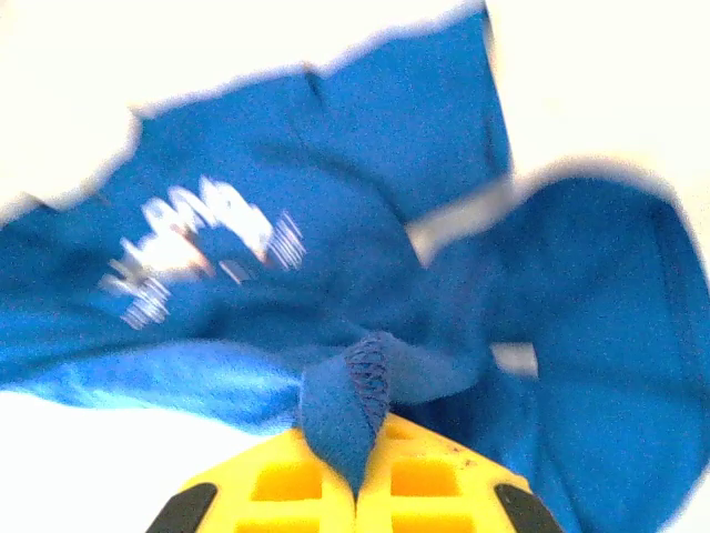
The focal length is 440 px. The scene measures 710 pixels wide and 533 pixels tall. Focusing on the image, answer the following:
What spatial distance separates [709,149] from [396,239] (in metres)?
0.186

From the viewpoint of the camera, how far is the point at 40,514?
354 mm

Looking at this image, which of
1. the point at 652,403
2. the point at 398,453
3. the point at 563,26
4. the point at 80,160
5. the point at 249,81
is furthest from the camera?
the point at 80,160

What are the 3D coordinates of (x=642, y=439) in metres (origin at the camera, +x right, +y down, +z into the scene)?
(0.144, 0.084, 0.217)

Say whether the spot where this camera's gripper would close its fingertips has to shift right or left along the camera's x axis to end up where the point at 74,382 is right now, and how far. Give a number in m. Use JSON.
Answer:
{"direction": "left", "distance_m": 0.172}

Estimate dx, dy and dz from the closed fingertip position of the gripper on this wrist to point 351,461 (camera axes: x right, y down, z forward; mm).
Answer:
(-1, -5, -23)

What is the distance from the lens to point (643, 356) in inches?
8.92

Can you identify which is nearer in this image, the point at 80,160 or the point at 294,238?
the point at 294,238

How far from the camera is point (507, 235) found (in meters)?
0.269

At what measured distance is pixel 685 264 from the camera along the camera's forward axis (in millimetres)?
230

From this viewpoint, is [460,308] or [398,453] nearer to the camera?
[398,453]

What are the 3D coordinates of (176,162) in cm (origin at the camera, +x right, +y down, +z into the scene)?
(-15.8, -9.6, 38.5)

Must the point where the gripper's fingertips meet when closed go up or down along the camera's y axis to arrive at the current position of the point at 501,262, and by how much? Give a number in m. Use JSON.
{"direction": "up", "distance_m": 0.041}

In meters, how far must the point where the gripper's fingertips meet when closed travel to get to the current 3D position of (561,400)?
0.182

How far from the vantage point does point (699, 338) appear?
22.0cm

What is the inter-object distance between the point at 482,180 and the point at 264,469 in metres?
0.250

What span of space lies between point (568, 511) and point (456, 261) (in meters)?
0.145

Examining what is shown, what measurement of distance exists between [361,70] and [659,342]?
271 mm

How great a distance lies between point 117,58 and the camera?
19.43 inches

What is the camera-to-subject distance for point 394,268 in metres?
0.285

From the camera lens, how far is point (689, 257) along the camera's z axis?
230 mm

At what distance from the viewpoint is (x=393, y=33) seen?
351 millimetres

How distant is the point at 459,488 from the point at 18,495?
1.506ft

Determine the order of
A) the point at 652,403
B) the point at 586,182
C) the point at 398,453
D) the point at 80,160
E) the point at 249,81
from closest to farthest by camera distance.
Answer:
the point at 398,453
the point at 652,403
the point at 586,182
the point at 249,81
the point at 80,160

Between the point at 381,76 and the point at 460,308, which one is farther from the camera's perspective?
the point at 381,76

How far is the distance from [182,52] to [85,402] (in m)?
0.359

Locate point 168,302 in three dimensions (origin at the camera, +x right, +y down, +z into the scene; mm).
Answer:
(-134, 22, 312)
